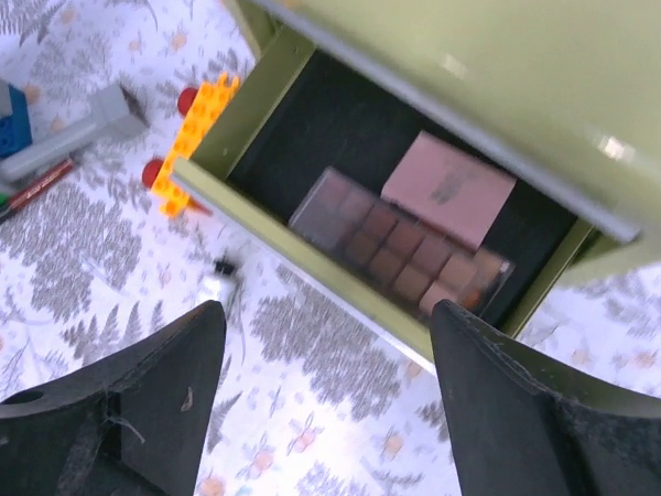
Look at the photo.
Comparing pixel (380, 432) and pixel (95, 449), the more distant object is pixel (380, 432).
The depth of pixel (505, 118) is 18 centimeters.
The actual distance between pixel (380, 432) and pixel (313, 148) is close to 21 centimeters.
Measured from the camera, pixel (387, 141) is 35 centimeters away.
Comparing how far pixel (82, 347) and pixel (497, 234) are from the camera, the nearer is pixel (497, 234).
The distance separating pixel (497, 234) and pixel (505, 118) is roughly 15 centimeters.
